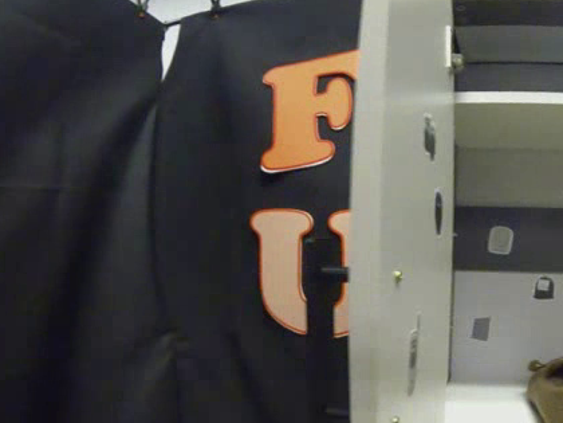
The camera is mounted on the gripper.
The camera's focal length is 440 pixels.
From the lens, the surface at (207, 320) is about 1034 mm away.
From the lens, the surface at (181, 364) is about 983 mm away.
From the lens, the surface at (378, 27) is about 202 mm away.
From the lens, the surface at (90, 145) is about 939 mm away.
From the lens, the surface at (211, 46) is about 1178 mm away.
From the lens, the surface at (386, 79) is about 202 mm away.
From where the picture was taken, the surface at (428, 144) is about 303 mm away.
